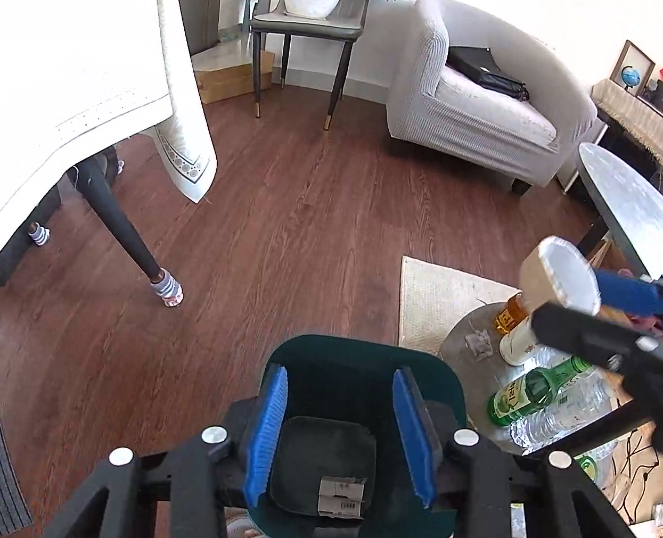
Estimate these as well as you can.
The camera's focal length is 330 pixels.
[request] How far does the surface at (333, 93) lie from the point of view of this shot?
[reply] 114.2 cm, roughly.
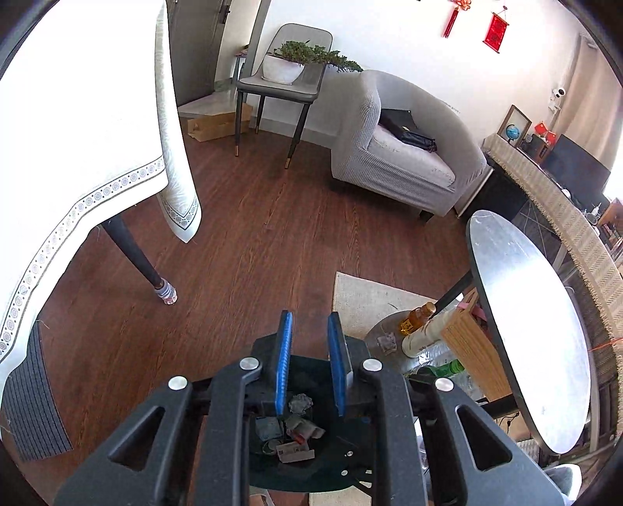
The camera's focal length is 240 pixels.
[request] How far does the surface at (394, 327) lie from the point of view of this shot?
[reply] 61.6 cm, roughly.
